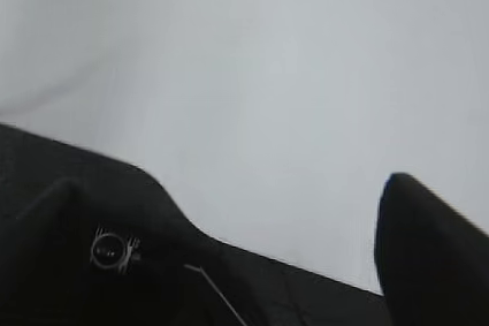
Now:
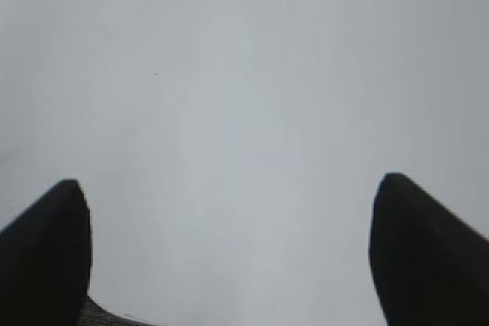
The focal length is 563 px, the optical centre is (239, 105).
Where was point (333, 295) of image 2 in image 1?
hidden
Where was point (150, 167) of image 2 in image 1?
[231, 98]
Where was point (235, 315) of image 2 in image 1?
[322, 262]
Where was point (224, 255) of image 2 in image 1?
[312, 198]
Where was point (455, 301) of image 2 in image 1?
on the gripper
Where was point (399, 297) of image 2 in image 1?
on the gripper
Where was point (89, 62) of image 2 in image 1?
out of view
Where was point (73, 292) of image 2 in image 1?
on the gripper
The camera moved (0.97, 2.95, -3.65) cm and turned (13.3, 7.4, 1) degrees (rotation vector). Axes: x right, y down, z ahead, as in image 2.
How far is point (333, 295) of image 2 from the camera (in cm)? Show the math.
In image 1: hidden, so can't triangulate
Depth by eye ~ 28.8 cm
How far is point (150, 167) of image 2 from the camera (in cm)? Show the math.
In image 1: (231, 98)
Lens distortion: small
Corrected for the turn = (231, 98) rotated by (-13.3, -7.4, -1) degrees = (157, 232)
Shift in y = 232 - 167 = 65 px
Pixels from centre = 232 - 105 = 127 px
Depth = (focal length * move down - pixels from centre * move ahead) / shift = (563 * 2.95 - 127 * (-3.65)) / 65 = (1660.85 - (-463.55)) / 65 = 2124.4 / 65 = 32.7 cm
